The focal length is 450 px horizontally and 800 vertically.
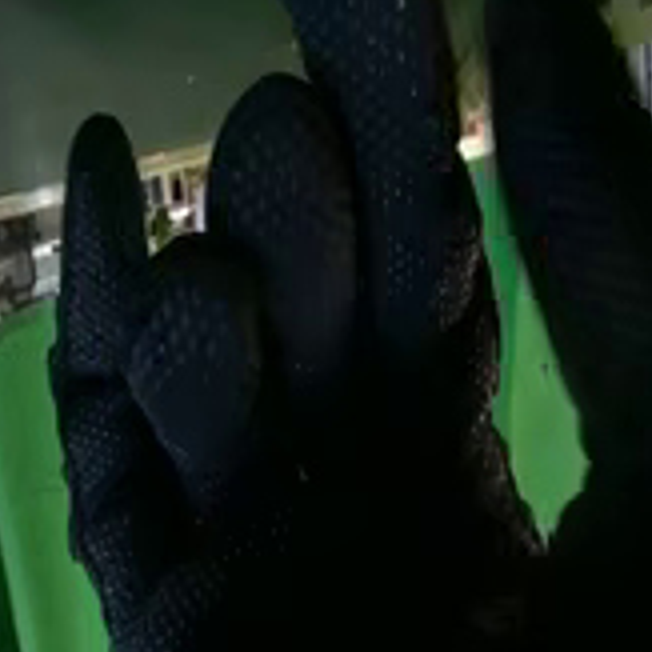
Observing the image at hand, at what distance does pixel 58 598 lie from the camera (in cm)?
96.0

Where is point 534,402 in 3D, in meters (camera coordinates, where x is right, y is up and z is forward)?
(0.503, -0.103, 1.057)

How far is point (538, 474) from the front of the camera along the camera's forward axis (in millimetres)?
1079

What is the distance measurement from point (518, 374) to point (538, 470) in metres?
0.157

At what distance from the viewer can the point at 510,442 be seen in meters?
1.045

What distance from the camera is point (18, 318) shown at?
2.930ft

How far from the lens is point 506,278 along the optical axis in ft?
3.332

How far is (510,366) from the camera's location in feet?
3.370

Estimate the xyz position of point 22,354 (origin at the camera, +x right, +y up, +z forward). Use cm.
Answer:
(-56.6, -2.8, 88.7)

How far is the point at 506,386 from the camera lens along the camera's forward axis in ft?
3.376

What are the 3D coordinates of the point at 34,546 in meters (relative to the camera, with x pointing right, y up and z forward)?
(-0.565, -0.240, 0.929)

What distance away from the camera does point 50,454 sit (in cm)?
92.6

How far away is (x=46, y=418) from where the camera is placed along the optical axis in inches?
35.97
